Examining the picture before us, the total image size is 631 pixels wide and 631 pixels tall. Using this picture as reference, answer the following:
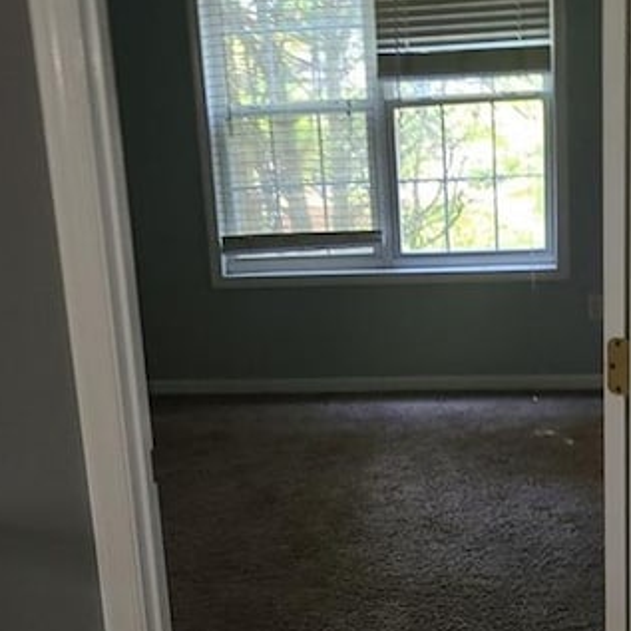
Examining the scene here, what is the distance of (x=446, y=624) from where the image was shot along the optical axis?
3.03m

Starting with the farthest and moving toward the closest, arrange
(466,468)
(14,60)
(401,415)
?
(401,415)
(466,468)
(14,60)

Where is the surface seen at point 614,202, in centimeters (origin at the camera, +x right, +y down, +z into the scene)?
(40, -15, 153)

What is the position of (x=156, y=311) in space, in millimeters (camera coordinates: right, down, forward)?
(-802, -17, 5822)

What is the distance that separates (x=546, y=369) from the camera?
5363mm

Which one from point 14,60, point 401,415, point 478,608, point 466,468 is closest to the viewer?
point 14,60

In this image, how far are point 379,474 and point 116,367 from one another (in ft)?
9.06

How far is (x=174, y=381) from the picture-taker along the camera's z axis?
19.2 feet

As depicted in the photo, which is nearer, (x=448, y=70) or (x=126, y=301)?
(x=126, y=301)

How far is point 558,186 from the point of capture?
5222 millimetres

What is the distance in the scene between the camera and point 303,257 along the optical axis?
18.5 ft

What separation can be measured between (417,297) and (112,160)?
12.7ft

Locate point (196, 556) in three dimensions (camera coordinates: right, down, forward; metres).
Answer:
(-0.38, 0.77, 3.64)

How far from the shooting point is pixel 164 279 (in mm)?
5777

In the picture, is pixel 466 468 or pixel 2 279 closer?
pixel 2 279

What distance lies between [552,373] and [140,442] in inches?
154

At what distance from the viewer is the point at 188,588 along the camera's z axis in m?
3.39

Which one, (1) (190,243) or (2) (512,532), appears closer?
(2) (512,532)

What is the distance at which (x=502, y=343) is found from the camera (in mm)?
5367

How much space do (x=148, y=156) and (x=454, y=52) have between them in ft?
5.15

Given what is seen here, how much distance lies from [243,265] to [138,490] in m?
4.04

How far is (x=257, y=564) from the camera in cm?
354

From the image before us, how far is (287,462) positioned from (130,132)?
2.03 meters
